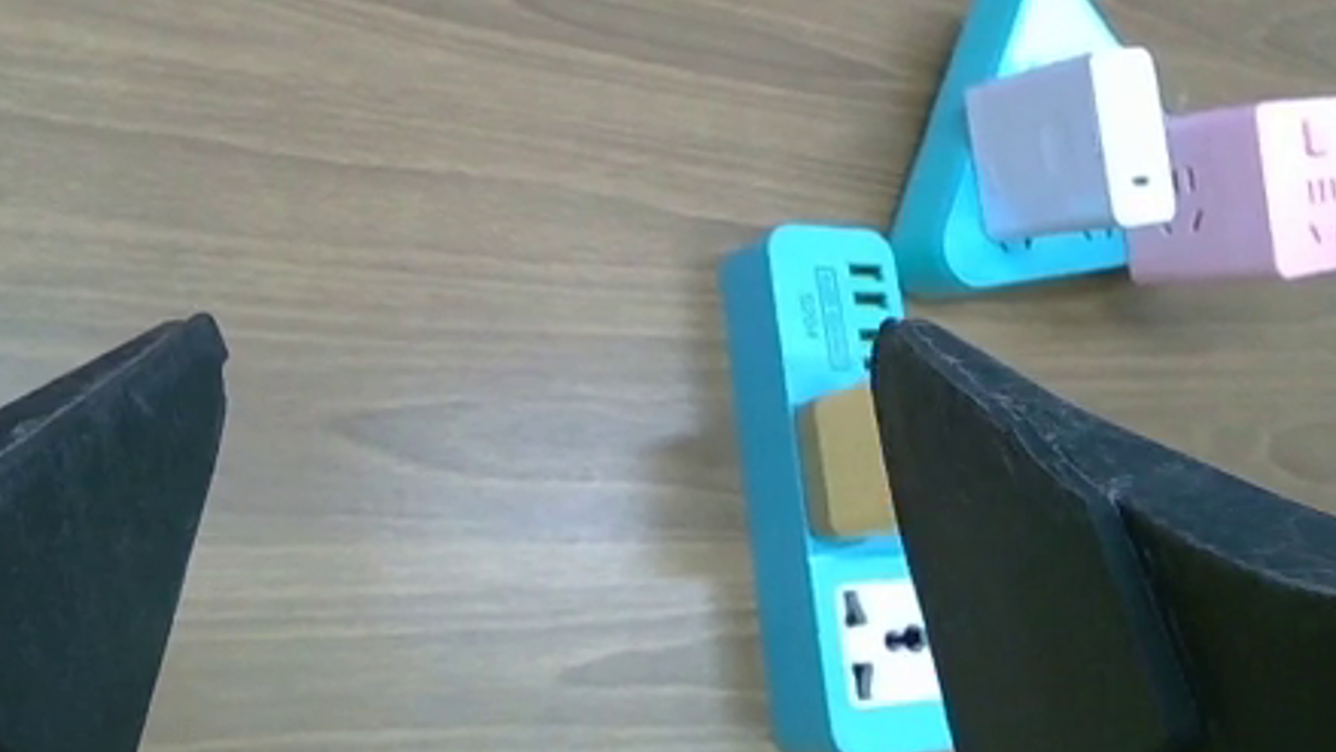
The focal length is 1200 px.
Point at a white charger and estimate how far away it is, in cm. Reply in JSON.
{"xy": [1069, 135], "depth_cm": 37.0}
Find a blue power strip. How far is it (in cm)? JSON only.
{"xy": [807, 293], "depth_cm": 37.3}
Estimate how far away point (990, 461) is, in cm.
11.0
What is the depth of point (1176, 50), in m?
0.539
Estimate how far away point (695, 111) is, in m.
0.417
